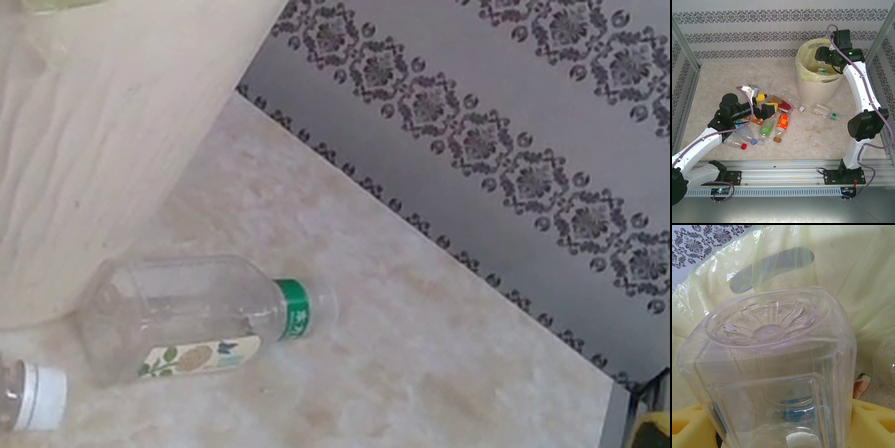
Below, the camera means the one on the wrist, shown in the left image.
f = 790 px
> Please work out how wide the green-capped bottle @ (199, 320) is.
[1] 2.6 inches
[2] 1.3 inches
1
